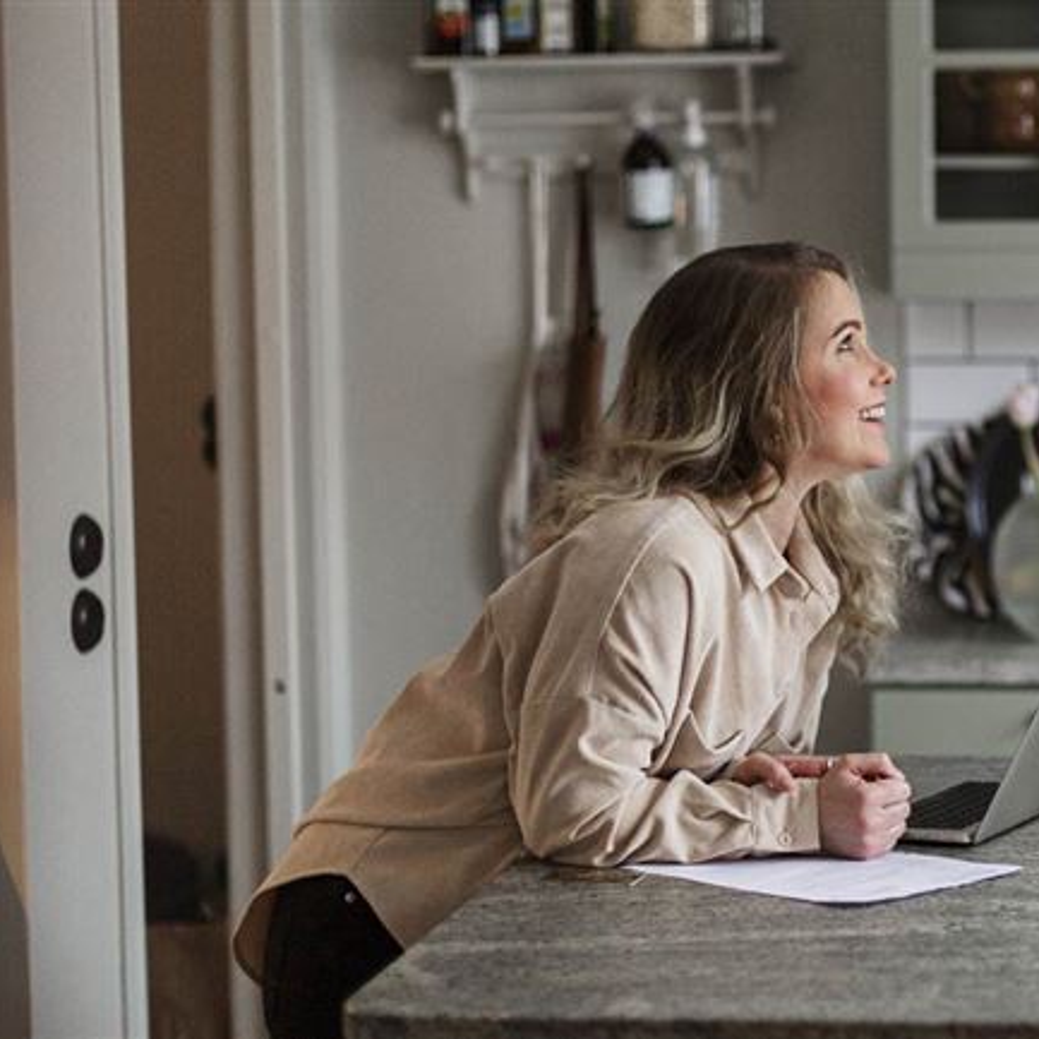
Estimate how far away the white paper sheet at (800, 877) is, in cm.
189.7
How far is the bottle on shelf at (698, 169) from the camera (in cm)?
412.5
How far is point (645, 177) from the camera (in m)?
4.086
